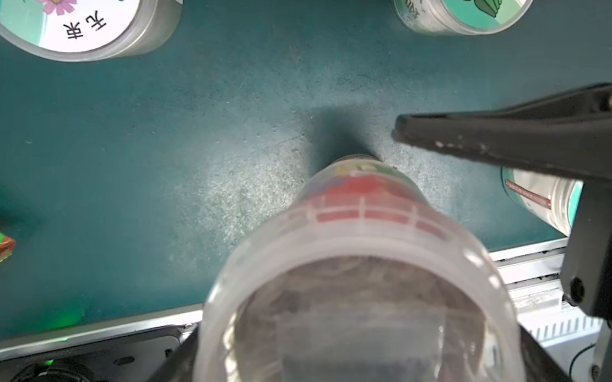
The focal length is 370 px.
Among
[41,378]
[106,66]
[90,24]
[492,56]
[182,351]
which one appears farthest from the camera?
[41,378]

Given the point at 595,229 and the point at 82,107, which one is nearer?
the point at 595,229

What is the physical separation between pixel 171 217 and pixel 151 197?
0.072 feet

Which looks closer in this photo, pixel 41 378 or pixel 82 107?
pixel 82 107

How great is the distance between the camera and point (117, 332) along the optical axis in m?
0.362

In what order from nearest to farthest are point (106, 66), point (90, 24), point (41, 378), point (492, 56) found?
point (90, 24) → point (106, 66) → point (492, 56) → point (41, 378)

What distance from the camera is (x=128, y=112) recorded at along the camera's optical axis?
30.3 centimetres

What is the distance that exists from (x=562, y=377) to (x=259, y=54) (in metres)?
0.278

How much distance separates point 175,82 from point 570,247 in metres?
0.281

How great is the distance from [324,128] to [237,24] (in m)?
0.106

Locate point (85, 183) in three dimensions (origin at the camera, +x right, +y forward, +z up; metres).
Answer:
(-0.167, 0.319, 0.009)

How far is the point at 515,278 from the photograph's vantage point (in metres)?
0.402

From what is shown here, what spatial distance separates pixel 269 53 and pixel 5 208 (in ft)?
0.739

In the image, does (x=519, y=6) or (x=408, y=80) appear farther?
(x=408, y=80)

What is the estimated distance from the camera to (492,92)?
0.327m

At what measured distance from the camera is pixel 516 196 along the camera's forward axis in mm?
347

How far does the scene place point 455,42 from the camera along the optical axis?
12.11 inches

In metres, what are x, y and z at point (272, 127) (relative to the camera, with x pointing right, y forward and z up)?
(-0.027, 0.318, 0.052)

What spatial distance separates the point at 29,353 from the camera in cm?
35.9

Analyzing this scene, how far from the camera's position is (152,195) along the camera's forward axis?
0.328 metres

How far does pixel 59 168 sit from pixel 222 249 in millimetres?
136

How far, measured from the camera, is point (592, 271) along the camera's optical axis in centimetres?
10.1

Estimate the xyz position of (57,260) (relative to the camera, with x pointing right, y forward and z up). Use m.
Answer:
(-0.193, 0.338, -0.048)
